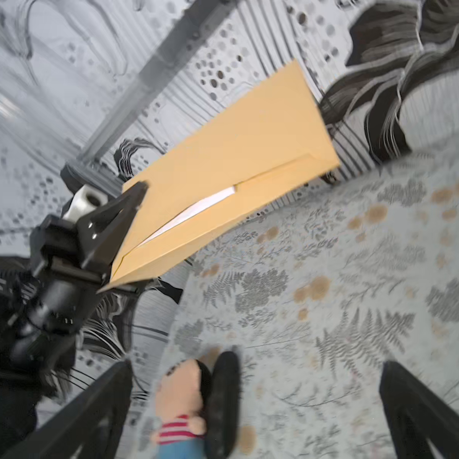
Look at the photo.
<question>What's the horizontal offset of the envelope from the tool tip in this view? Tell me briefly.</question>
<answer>Approximately 0.4 centimetres to the right.</answer>
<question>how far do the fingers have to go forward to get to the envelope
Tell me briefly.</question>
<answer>14.2 centimetres forward.</answer>
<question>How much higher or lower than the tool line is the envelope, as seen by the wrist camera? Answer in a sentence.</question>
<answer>Nudge it 5.2 centimetres up.</answer>
